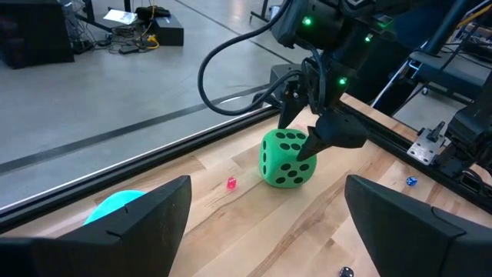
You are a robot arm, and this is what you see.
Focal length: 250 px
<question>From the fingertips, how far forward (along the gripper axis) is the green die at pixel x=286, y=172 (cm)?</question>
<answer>27 centimeters.</answer>
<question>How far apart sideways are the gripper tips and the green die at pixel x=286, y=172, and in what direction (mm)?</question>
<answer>Right 52 millimeters.</answer>
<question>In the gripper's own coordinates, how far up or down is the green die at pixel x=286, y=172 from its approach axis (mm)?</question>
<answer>Down 135 millimeters.</answer>
